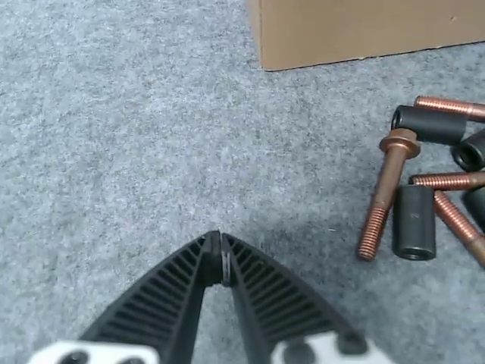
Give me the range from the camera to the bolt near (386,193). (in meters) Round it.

roughly 0.18 meters

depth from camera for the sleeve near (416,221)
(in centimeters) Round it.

roughly 16 centimeters

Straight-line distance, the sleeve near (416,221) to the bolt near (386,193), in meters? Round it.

roughly 0.02 meters

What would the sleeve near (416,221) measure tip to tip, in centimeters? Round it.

roughly 4 centimeters

